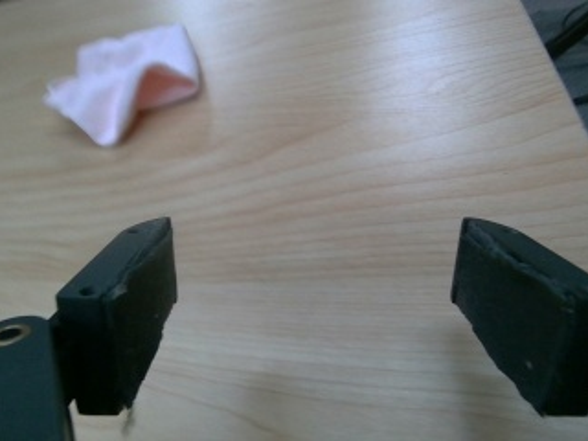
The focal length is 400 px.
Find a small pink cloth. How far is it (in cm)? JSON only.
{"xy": [98, 96], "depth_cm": 22.9}
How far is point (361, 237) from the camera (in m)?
0.140
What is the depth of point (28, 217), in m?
0.189
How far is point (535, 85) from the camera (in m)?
0.171
